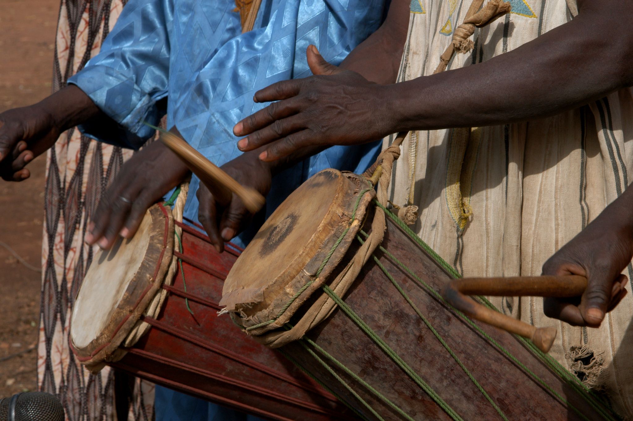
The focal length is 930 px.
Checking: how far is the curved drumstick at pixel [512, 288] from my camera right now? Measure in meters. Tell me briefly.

Its depth is about 0.99 m.

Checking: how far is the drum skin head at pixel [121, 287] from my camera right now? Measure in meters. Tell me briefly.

Its depth is about 1.31 m.

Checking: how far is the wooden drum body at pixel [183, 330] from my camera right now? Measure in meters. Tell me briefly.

Its depth is about 1.32 m.

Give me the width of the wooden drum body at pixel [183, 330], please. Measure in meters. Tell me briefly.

My estimate is 0.22 m.

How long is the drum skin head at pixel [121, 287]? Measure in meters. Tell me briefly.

Approximately 0.24 m.

